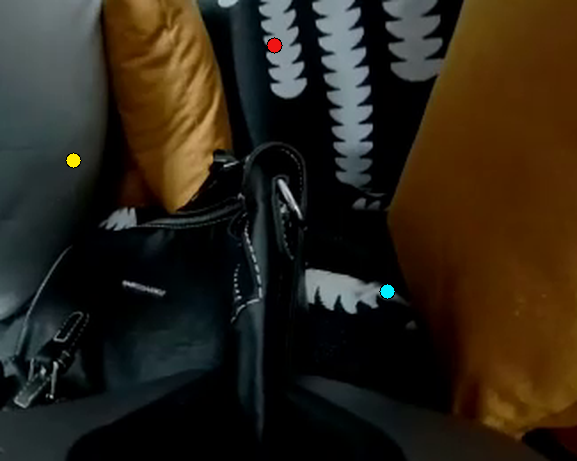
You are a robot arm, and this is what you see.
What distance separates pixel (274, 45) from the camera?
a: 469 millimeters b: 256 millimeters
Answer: b
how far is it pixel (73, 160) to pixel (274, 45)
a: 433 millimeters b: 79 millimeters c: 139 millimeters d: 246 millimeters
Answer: d
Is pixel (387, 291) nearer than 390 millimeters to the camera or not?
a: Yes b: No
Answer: a
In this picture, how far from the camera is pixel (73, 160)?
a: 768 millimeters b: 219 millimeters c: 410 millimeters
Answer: b
